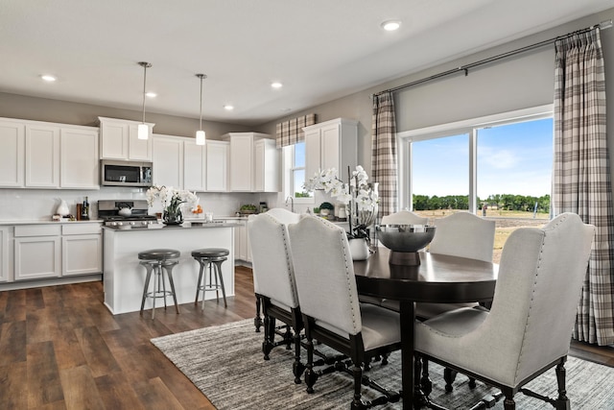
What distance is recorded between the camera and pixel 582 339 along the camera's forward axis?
10.2 ft

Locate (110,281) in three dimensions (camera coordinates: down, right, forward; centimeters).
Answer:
(81, -206, 406)

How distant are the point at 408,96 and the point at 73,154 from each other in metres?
4.75

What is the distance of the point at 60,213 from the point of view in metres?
5.61

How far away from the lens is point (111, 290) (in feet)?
13.2

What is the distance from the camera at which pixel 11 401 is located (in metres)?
2.17

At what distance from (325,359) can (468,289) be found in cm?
114

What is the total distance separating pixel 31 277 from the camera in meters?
5.12

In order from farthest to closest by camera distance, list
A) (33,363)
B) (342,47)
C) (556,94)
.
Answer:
1. (342,47)
2. (556,94)
3. (33,363)

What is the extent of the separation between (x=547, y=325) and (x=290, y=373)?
5.16ft

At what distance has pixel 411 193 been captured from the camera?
4742mm

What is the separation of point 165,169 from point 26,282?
8.22 ft

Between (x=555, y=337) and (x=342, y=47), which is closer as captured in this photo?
(x=555, y=337)

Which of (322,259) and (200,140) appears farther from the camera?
(200,140)

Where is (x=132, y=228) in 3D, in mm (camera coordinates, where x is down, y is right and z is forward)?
(236, -1788, 3969)

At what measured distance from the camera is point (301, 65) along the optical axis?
14.3ft

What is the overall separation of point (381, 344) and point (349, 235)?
0.71m

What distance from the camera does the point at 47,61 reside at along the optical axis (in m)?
4.21

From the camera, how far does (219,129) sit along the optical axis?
293 inches

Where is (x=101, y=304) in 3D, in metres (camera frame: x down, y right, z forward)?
(1.11, -2.29, 4.31)

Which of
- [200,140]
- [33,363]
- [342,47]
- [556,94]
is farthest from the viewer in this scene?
[200,140]

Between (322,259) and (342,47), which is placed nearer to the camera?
(322,259)

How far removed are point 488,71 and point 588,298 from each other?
223 centimetres
